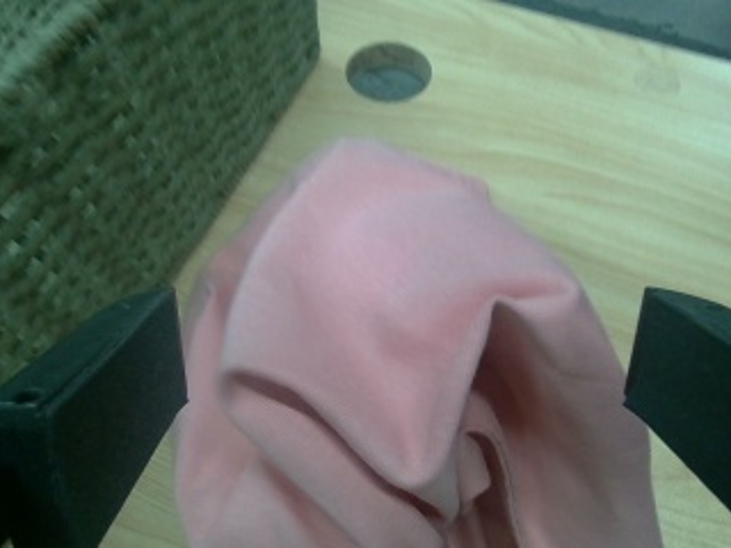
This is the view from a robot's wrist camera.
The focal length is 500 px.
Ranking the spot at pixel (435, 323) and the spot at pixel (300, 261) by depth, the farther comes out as the spot at pixel (300, 261).
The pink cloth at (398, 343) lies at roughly 122 millimetres from the camera.
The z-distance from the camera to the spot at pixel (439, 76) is 283 millimetres.
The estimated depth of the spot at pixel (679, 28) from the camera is 1152 millimetres.
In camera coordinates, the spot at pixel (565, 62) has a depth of 288 millimetres.
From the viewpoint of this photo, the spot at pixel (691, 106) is 273 millimetres away.
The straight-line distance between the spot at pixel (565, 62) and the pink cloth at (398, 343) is 242 millimetres.
